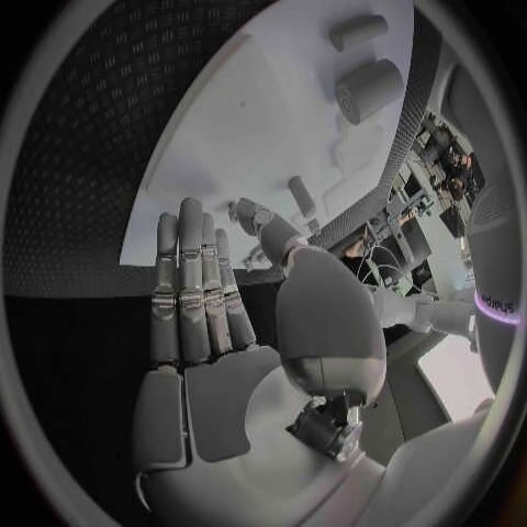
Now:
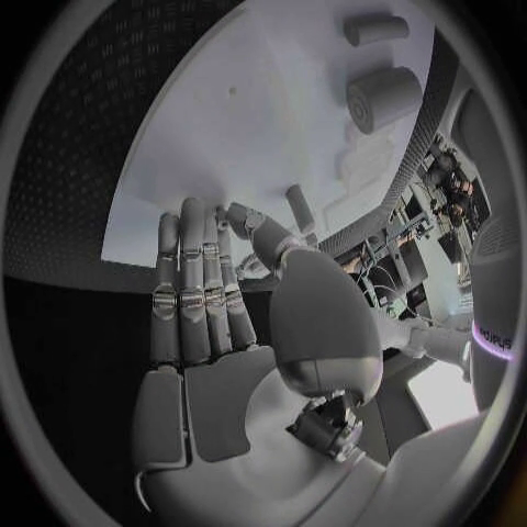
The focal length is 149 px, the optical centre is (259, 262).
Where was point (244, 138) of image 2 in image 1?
[250, 142]
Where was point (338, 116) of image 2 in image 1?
[330, 111]
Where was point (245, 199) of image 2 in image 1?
[252, 194]
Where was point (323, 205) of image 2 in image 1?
[322, 191]
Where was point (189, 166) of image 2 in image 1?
[204, 170]
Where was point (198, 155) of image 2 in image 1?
[212, 160]
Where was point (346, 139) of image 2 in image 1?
[338, 130]
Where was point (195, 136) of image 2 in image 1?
[210, 144]
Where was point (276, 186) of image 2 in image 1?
[278, 179]
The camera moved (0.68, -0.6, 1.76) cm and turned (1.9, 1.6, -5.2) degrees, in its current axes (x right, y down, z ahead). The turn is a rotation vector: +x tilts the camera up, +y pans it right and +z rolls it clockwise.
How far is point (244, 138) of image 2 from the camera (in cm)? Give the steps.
Match in image 1: (250, 142)
Lens distortion: too large to triangulate
Depth by eye ≈ 8.2 cm
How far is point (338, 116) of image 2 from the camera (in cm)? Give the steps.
Match in image 1: (330, 111)
Lens distortion: too large to triangulate
Depth by eye ≈ 8.9 cm
